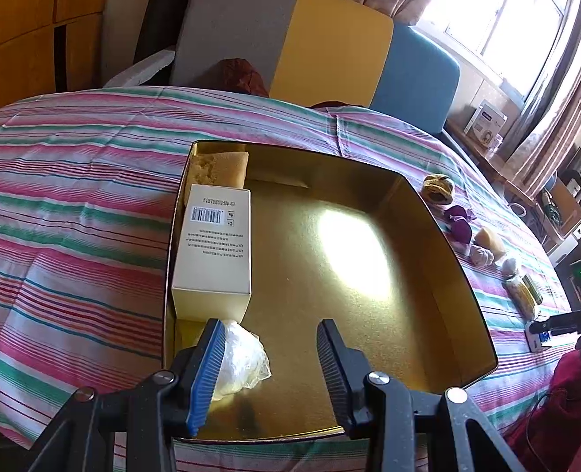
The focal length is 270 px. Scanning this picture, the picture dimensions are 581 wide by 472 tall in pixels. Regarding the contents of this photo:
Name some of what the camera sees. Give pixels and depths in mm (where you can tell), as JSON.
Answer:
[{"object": "crinkled clear plastic wad", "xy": [243, 358]}, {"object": "pale cream carton", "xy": [212, 249], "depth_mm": 175}, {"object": "gold tray", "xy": [445, 254], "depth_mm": 270}]

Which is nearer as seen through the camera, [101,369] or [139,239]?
[101,369]

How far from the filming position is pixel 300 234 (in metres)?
0.29

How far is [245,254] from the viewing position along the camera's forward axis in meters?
0.18

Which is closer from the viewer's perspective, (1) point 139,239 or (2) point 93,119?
(1) point 139,239

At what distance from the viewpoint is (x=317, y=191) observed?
0.35 m

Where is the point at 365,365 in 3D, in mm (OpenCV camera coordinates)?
(26, 43, 81)

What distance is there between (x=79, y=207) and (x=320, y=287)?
0.872 feet

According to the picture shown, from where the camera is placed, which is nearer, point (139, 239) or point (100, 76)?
point (139, 239)

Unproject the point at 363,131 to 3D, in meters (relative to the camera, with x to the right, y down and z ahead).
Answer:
(0.152, -0.216, 0.524)

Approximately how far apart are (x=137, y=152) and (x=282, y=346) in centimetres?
29.7

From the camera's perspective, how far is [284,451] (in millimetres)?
145

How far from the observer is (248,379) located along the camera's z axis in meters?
0.14

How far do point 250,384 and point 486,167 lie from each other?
1.26 meters

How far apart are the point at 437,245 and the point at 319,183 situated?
0.542 ft

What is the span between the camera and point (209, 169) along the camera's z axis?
260 mm

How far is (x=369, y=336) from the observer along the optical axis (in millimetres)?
230

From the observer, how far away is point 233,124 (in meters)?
0.41
